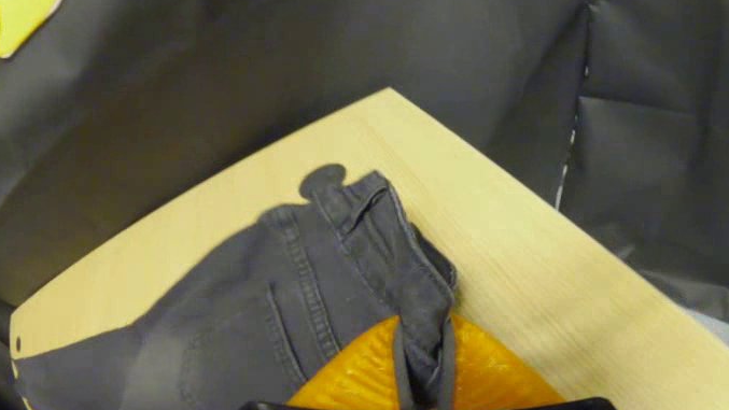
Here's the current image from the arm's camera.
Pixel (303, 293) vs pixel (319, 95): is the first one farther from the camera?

no

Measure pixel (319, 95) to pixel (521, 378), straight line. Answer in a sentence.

They're about 412 millimetres apart.

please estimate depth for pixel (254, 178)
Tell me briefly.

Estimated at 372 millimetres.

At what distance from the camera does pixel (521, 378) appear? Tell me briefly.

Roughly 85 millimetres from the viewpoint.

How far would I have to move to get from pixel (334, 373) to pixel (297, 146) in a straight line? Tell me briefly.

326 millimetres

